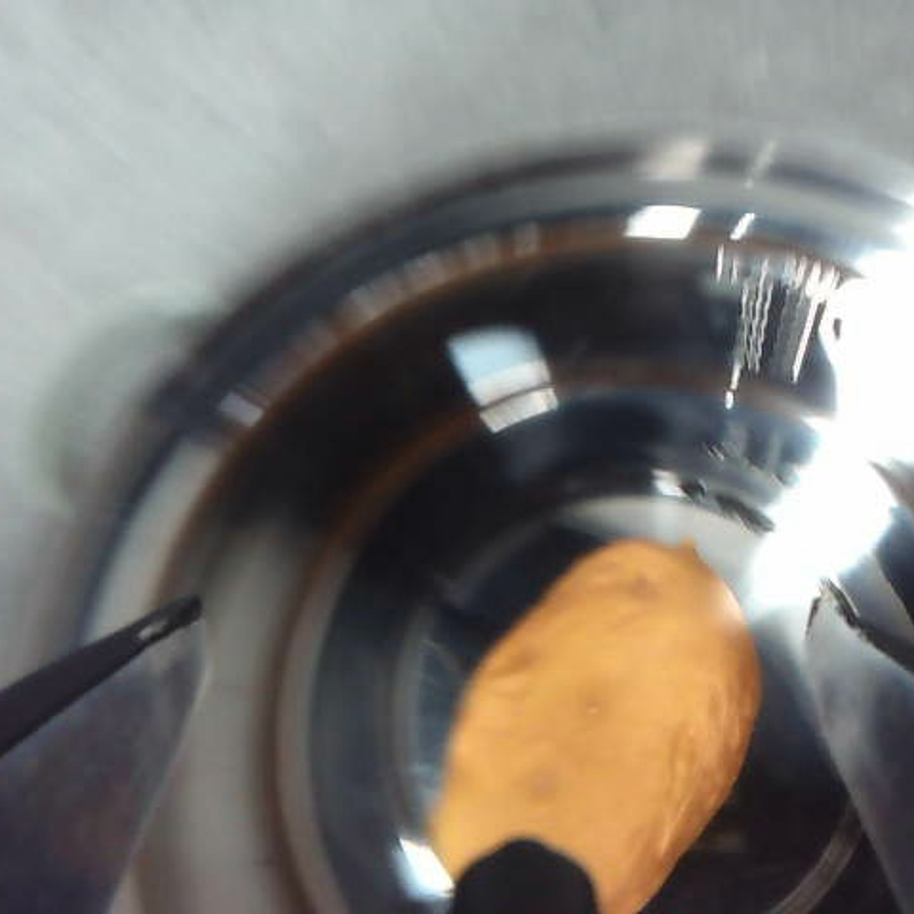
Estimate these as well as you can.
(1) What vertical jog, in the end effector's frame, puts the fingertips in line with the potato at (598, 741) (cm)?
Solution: Move 5 centimeters down.
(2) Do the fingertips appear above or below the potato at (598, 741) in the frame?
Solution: The fingertips appear above the potato at (598, 741) in the frame.
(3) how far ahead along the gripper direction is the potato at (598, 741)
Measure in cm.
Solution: Looks like 3 centimeters.
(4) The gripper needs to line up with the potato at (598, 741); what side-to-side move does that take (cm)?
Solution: Probably 2 centimeters right.
